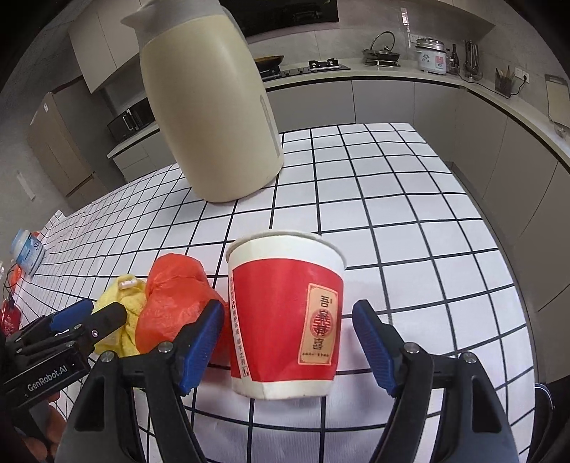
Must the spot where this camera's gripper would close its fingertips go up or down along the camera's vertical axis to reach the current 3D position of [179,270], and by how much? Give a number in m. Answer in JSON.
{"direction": "up", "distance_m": 0.019}

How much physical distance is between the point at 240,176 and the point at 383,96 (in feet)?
4.508

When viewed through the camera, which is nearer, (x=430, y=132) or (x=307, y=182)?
(x=307, y=182)

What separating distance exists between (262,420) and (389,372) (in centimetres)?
9.2

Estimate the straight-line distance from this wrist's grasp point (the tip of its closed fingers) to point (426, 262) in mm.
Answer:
111

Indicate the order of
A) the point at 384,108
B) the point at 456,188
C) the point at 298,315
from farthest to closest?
the point at 384,108, the point at 456,188, the point at 298,315

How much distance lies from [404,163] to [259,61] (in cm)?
148.8

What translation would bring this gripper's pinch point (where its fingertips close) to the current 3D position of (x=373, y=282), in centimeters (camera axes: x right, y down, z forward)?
(6.1, -1.0, 1.8)

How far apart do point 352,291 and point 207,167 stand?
0.181m

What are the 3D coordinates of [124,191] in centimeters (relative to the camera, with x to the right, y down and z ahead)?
(-36.6, -12.3, 38.3)

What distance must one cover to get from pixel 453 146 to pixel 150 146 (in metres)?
2.410

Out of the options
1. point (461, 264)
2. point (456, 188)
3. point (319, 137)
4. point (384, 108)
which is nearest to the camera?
point (461, 264)

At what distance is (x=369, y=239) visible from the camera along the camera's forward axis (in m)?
0.170

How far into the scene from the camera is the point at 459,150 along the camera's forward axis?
1.171m

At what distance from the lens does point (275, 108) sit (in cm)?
119.6

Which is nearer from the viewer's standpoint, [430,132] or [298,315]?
[298,315]

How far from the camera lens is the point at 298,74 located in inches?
41.38

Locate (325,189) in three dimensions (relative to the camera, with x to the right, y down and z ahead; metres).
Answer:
(0.041, -0.058, 0.220)

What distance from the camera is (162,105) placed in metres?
0.152

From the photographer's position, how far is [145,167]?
153.7 centimetres

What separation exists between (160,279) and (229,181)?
0.130m

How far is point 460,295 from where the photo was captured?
0.121m

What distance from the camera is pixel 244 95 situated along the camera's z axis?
0.552 feet

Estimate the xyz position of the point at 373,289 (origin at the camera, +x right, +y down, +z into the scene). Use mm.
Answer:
(62, 31, 144)

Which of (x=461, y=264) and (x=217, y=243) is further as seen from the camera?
(x=217, y=243)

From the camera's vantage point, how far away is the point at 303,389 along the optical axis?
78mm

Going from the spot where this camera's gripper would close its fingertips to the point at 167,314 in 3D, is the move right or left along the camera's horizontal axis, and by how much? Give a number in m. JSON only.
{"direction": "left", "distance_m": 0.067}
